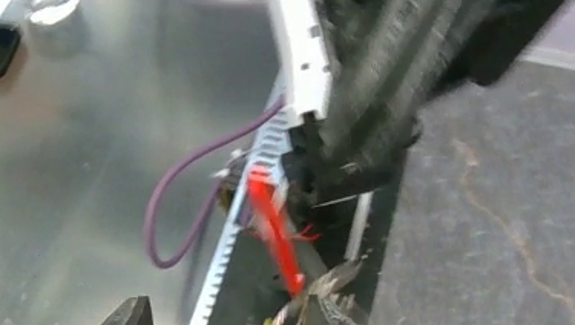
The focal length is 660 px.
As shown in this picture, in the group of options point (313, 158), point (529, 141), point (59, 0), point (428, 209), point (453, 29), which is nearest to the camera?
point (453, 29)

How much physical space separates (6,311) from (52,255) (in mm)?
68

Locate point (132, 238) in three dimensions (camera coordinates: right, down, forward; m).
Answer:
(-0.150, 0.073, 0.625)

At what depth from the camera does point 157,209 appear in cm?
64.5

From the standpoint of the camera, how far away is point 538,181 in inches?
26.90

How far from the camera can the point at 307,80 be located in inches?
20.39

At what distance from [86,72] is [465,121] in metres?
0.414

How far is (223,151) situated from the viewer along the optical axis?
683mm

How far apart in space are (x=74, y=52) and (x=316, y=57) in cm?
35.3

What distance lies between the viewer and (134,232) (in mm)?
629

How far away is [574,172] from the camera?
0.691 m

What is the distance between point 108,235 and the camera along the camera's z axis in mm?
625

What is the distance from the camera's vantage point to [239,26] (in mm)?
776

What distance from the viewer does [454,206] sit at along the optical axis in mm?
664

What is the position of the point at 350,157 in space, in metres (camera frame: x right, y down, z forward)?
(0.012, -0.001, 0.128)

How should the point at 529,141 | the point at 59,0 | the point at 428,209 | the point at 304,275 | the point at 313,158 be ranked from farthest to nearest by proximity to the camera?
the point at 59,0 → the point at 529,141 → the point at 428,209 → the point at 304,275 → the point at 313,158

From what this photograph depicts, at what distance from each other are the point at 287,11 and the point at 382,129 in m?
0.406

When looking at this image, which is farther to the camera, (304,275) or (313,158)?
(304,275)

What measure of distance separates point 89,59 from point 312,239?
33.2 cm

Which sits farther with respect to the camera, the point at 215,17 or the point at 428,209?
the point at 215,17

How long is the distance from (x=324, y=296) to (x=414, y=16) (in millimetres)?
470

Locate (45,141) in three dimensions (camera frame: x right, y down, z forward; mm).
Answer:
(-254, -22, 680)

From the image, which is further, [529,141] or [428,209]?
[529,141]
